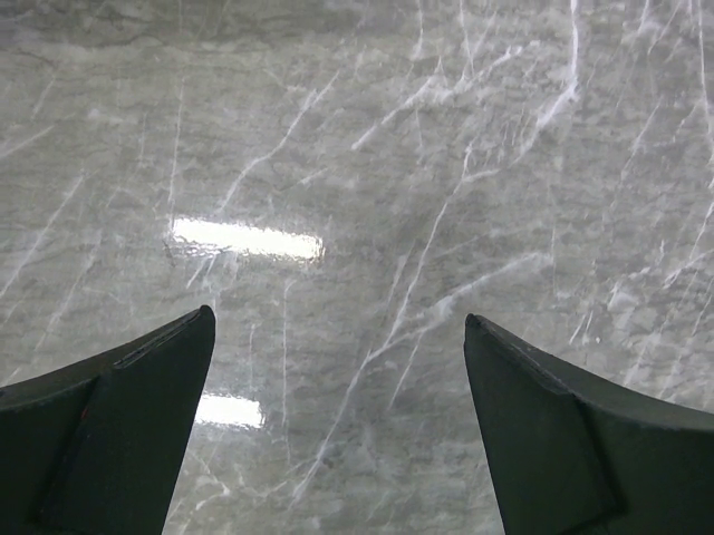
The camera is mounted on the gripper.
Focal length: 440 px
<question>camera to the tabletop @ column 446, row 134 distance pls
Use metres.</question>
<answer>roughly 0.320 m</answer>
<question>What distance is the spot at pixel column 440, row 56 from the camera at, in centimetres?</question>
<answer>roughly 32.3 cm</answer>
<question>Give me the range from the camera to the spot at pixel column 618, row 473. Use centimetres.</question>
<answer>roughly 6.2 cm</answer>
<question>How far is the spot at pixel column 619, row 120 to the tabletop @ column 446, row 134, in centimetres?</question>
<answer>roughly 14.0 cm</answer>
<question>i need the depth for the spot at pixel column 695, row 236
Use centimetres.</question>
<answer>roughly 33.6 cm</answer>
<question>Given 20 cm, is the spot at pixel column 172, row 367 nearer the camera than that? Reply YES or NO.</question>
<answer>YES</answer>
